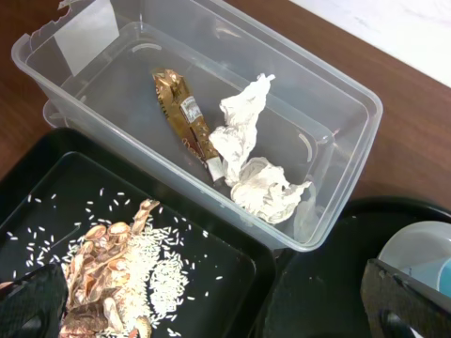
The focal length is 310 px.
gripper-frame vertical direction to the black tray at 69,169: down
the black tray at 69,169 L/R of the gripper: left
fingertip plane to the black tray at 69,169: 9.0 inches
